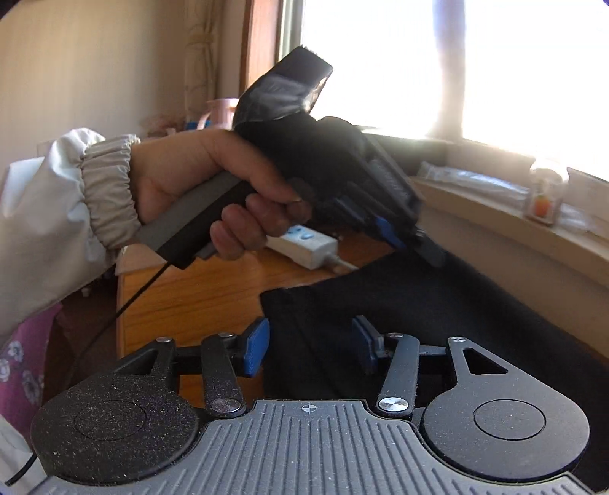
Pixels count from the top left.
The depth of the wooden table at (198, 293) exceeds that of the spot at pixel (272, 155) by 0.10 meters.
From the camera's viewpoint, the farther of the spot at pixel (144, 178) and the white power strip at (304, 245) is the white power strip at (304, 245).
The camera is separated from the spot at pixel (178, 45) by 1.02 meters.
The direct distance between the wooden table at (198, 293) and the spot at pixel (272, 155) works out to 0.17 meters.
